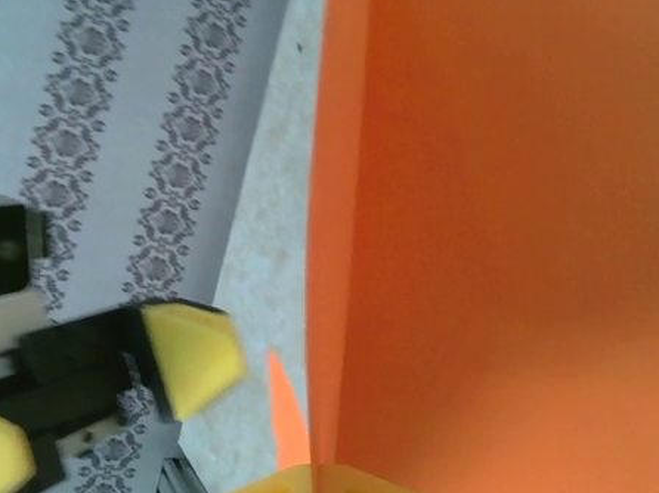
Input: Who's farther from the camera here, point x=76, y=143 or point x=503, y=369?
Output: Looks like point x=76, y=143.
